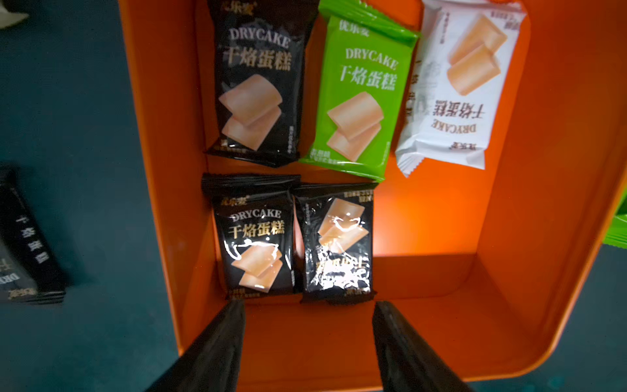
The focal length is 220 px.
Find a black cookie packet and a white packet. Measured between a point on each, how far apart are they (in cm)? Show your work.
Black cookie packet: at (251, 199), depth ≈ 12.0 cm
White packet: at (469, 31), depth ≈ 10.5 cm
Offset across the image ≈ 13.2 cm
Depth offset = 12.0 - 10.5 = 1.5 cm
Distance = √(offset across the image² + depth offset²) = √(13.2² + 1.5²) = 13.3 cm
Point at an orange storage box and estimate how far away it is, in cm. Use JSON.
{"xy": [488, 240], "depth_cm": 14.6}
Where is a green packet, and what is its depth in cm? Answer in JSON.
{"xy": [369, 48], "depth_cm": 10.5}
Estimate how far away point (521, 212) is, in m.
0.124
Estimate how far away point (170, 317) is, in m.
0.155
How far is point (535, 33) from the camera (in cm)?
11.8
